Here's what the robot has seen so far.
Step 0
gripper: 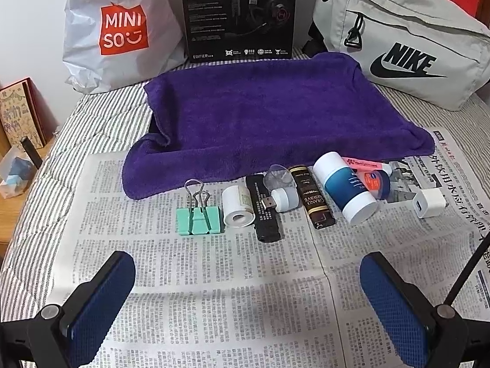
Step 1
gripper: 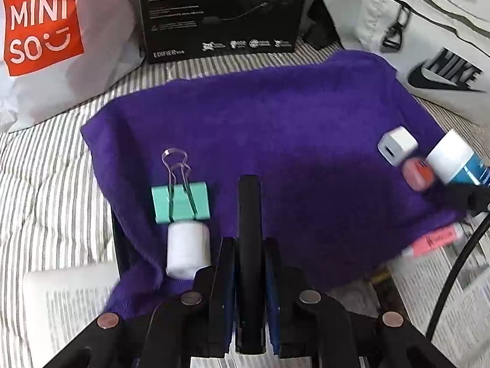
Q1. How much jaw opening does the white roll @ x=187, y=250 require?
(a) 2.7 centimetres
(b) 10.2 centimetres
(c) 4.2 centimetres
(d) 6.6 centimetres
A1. (a)

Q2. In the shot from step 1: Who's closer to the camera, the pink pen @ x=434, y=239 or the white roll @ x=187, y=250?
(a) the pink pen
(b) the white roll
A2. (b)

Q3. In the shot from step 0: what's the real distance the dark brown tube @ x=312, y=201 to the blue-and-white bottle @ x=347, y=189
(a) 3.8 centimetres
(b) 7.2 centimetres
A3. (a)

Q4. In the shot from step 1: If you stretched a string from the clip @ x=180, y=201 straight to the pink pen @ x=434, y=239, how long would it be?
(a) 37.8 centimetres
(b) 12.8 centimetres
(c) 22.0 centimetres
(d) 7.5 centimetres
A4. (c)

